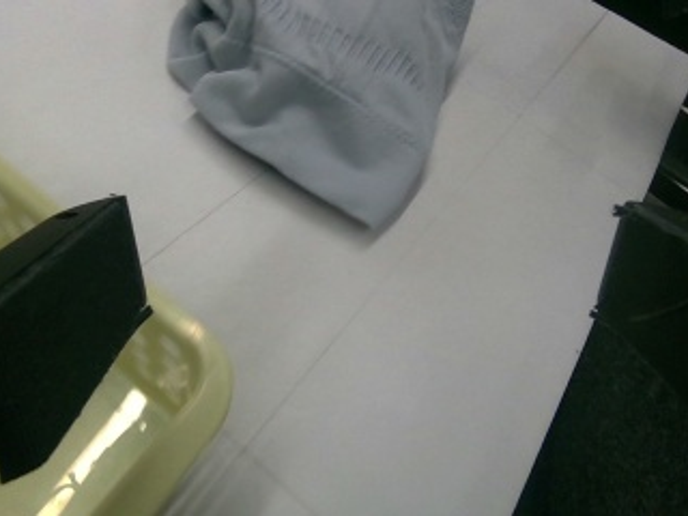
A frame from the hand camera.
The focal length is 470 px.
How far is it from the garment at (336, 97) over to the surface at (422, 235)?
Looks like 89 mm.
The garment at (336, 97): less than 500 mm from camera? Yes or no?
yes
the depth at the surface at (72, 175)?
About 230 mm from the camera.
